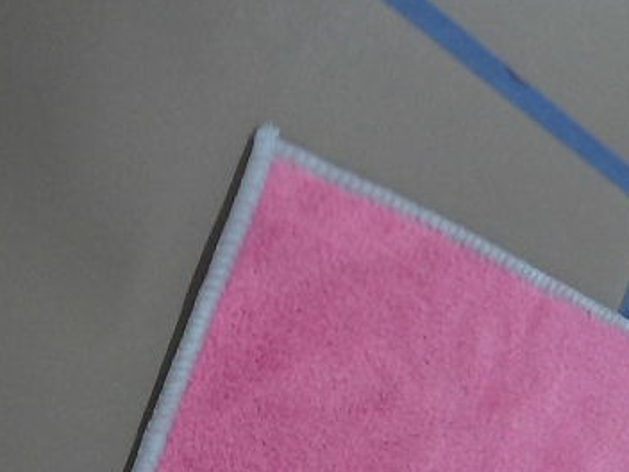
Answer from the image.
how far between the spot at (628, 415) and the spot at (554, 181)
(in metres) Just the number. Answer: 0.097
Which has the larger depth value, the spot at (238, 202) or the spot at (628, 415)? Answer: spot at (628, 415)
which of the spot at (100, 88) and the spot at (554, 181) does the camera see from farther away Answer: spot at (554, 181)
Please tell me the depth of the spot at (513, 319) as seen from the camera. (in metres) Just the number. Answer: 0.283
